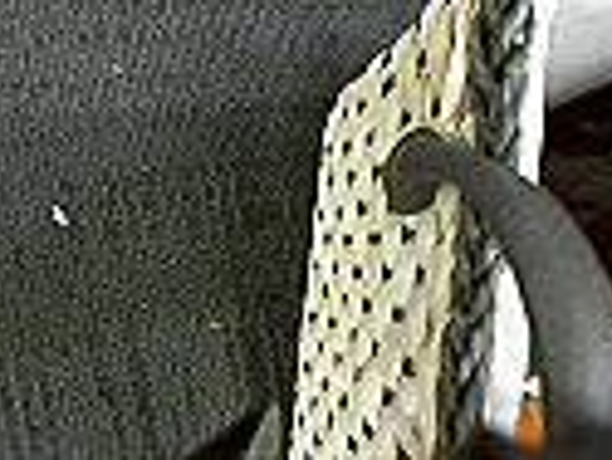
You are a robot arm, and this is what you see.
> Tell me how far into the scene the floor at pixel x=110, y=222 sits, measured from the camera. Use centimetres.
24.9 centimetres
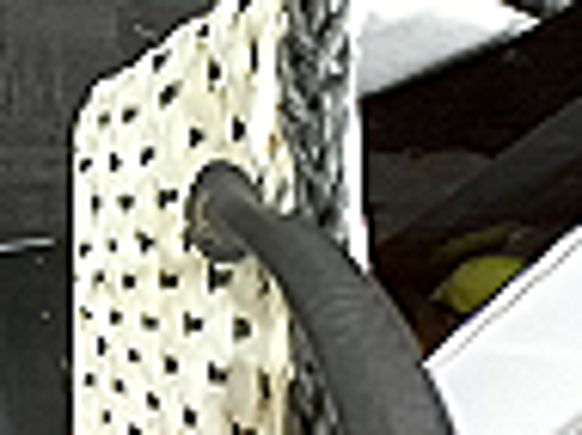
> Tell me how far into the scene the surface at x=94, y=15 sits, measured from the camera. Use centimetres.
80.7 centimetres
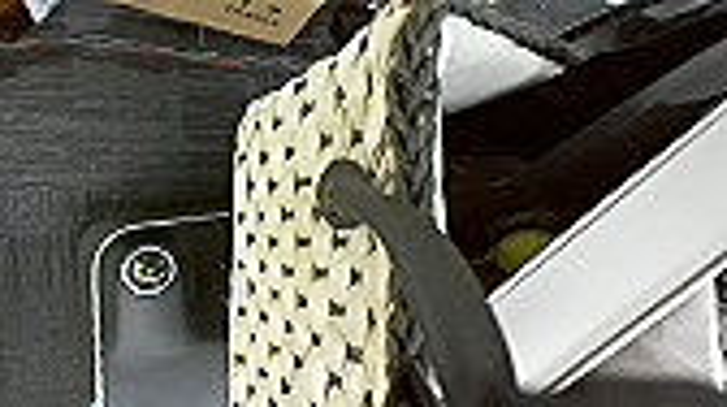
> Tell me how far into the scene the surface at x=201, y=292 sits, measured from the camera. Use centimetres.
46.2 centimetres
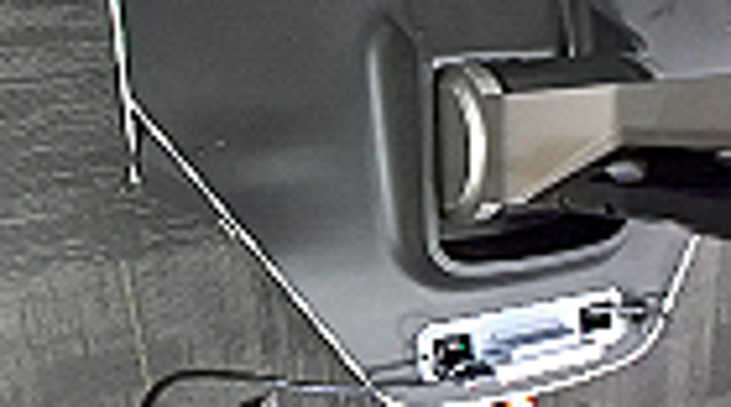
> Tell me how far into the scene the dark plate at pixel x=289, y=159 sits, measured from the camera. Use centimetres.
37.5 centimetres
